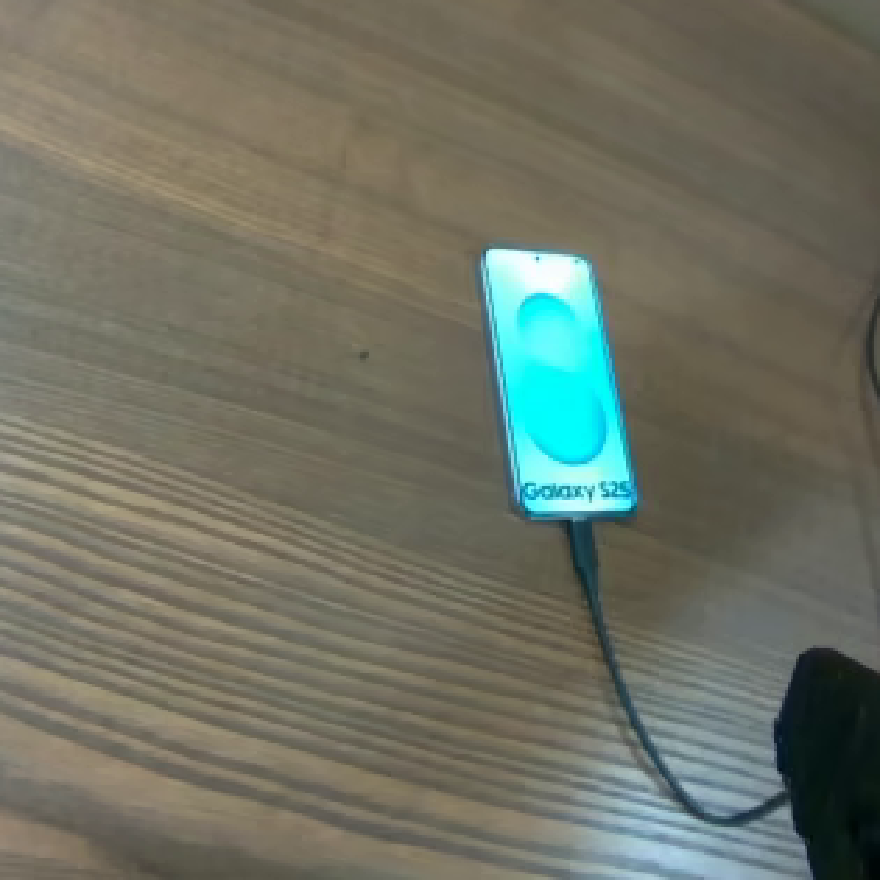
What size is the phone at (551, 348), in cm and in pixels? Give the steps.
Physical size ≈ 14.3 cm
Opposite edges: (537, 254), (578, 516)
Apparent size = √((578 − 537)² + (516 − 254)²) = 265 px
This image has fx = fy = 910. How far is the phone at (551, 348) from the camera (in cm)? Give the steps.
Distance = focal length × physical size ÷ apparent size = 910 × 14.3 ÷ 265 = 49.1 cm
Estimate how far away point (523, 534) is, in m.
0.436
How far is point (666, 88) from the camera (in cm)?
59.4
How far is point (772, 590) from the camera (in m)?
0.485
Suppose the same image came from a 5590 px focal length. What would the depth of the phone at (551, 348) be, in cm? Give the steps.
Distance = focal length × physical size ÷ apparent size = 5590 × 14.3 ÷ 265 = 301.6 cm
